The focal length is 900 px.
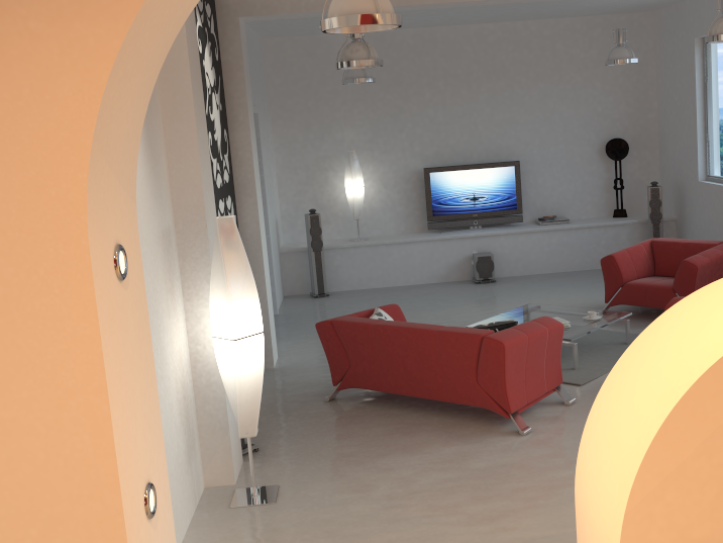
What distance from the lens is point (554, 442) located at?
614cm

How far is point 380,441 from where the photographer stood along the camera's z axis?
6.49 metres

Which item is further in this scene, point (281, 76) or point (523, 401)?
point (281, 76)

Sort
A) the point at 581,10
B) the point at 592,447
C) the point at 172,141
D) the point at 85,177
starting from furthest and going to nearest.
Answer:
the point at 581,10 > the point at 172,141 > the point at 592,447 > the point at 85,177

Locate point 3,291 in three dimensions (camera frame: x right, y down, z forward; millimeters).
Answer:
(-889, 49, 2294)

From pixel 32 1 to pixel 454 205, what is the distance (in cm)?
1058

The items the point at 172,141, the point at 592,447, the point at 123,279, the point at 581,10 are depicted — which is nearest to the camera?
the point at 123,279

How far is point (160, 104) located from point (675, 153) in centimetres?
853

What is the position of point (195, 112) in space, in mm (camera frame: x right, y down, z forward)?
(-1024, -982, 5596)

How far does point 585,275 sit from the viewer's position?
1196cm

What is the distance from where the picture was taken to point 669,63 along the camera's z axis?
11.9m

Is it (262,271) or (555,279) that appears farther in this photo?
(555,279)

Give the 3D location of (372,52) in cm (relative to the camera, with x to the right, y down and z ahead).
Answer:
(8, -172, 698)

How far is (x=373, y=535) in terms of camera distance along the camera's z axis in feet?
16.6

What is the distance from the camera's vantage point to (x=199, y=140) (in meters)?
5.66

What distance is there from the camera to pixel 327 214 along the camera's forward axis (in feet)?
42.0

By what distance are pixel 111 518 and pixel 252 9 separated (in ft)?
21.4

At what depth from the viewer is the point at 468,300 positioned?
11.0 meters

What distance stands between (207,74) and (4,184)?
5.37m

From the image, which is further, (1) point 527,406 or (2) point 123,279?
(1) point 527,406

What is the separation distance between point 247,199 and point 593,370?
3.52m

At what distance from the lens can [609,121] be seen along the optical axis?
41.3ft

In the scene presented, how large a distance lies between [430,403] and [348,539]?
2.31 meters
